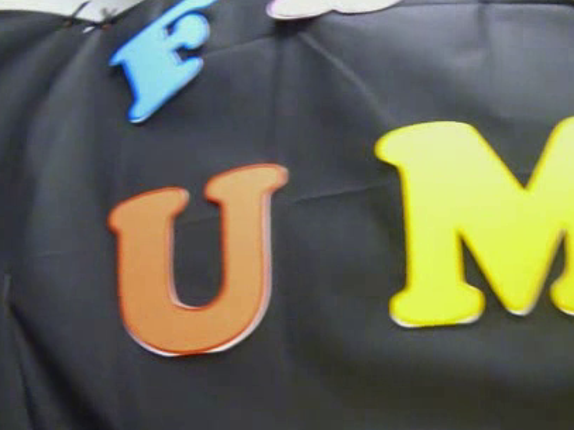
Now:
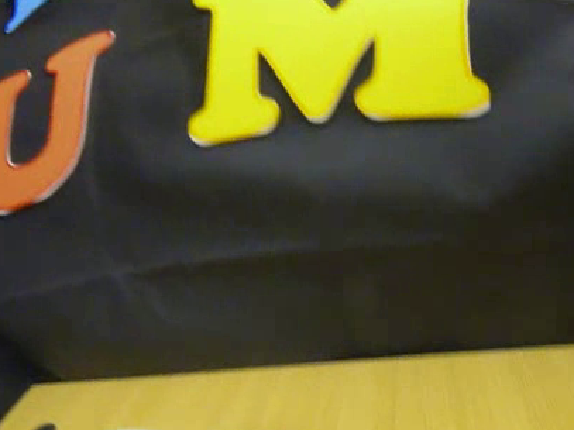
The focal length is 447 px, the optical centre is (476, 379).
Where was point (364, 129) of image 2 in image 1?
[558, 321]
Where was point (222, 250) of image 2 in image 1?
[421, 429]
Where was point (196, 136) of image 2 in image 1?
[399, 317]
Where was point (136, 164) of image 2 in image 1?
[330, 334]
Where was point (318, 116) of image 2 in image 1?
[519, 309]
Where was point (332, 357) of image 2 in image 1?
out of view
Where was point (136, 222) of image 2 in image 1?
[326, 392]
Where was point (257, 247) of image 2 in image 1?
[458, 429]
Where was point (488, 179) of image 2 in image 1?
out of view
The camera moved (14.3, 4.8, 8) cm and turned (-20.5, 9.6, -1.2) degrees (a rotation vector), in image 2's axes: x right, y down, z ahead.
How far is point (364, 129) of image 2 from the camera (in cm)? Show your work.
Match in image 1: (558, 321)
Lens distortion: too large to triangulate
Depth ≈ 40.8 cm
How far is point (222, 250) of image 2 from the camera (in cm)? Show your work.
Match in image 1: (421, 429)
Lens distortion: too large to triangulate
Depth ≈ 45.4 cm
